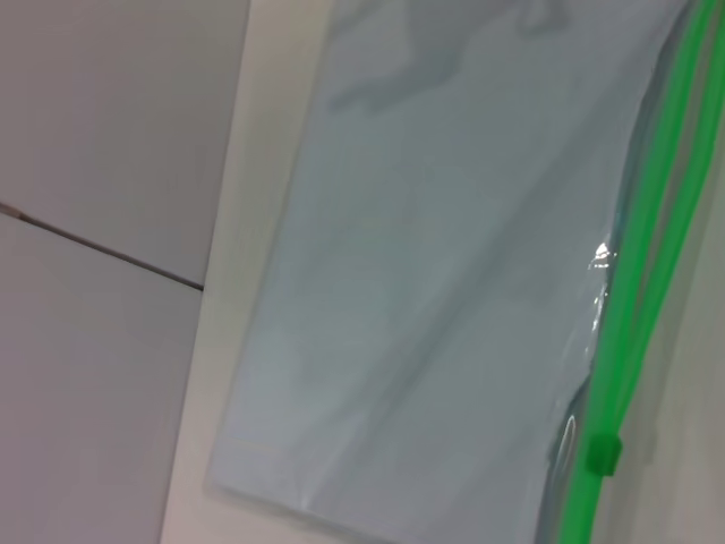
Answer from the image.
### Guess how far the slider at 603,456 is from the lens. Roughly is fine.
I'd say 10 inches.

